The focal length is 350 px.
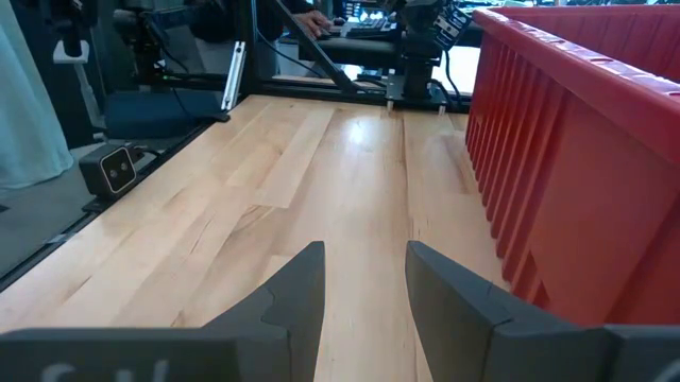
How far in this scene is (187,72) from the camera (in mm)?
793

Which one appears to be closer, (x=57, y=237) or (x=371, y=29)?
(x=57, y=237)

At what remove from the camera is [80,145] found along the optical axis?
7.063ft

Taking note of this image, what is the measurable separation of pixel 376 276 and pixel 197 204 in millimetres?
223

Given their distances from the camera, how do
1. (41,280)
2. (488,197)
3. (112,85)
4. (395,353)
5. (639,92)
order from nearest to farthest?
(639,92) < (395,353) < (41,280) < (488,197) < (112,85)

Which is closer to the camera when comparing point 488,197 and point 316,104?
point 488,197

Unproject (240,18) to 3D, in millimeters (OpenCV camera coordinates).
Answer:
(-189, -347, 676)

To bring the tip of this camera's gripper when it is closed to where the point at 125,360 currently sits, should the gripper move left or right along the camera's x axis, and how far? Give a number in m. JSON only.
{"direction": "left", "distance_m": 0.032}

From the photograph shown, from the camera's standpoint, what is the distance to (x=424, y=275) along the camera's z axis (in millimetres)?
88

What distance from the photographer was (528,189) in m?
0.271

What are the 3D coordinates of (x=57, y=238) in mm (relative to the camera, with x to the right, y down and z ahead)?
(-271, 44, 331)

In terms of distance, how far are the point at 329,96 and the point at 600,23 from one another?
1.535ft

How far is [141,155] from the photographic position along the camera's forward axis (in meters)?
0.442

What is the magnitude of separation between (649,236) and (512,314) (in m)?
0.120

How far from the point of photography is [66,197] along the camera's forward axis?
1790 millimetres

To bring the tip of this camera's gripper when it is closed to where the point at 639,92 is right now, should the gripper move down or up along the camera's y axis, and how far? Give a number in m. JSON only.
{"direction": "up", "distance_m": 0.057}

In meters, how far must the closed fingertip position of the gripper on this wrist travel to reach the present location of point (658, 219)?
0.116

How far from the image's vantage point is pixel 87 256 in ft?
1.028

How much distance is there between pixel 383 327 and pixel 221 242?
0.176m

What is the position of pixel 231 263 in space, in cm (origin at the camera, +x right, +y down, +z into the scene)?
(-9.7, 6.5, 31.6)

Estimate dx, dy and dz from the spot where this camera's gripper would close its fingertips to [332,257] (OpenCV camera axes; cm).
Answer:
(-1.4, 4.3, 22.0)

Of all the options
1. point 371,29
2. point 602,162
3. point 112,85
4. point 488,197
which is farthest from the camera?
point 112,85

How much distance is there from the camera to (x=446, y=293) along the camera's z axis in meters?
0.075

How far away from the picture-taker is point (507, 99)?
341 millimetres

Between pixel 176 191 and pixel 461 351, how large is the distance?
1.342ft

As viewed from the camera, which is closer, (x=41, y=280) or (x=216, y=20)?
(x=41, y=280)

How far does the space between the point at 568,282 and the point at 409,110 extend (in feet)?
1.819
